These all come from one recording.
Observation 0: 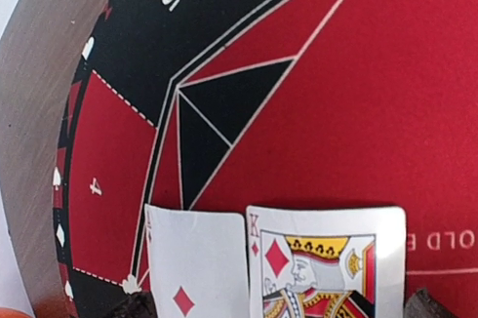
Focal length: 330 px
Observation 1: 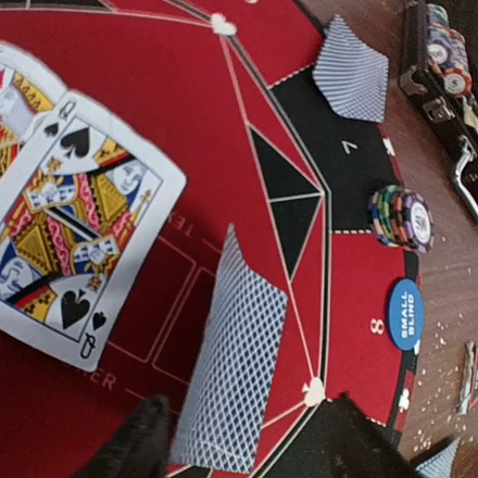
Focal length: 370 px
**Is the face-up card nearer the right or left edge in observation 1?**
left

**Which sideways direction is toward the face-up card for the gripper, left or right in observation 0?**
right

